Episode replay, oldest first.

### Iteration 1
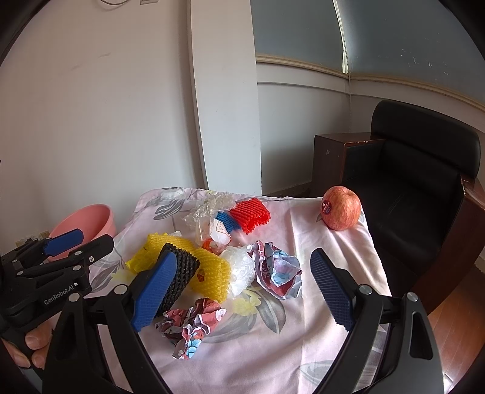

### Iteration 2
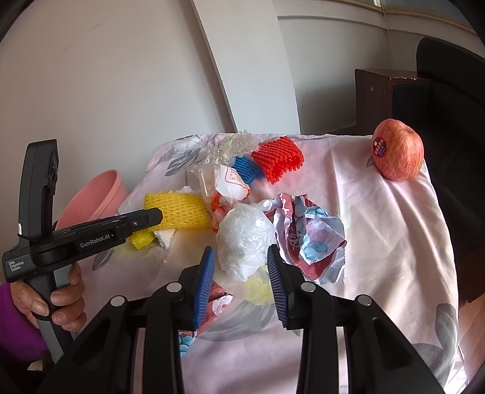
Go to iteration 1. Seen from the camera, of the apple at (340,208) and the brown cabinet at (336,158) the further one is the brown cabinet.
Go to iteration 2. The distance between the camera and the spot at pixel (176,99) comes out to 68.4 cm.
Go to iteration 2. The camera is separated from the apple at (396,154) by 17.4 cm.
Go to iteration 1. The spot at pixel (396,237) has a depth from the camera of 50.3 cm.
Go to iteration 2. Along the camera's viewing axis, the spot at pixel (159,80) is 61.3 cm out.
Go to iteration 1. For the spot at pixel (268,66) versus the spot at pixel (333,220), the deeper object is the spot at pixel (268,66).
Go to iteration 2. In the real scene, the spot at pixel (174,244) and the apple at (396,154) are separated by 29.6 cm, point to point.
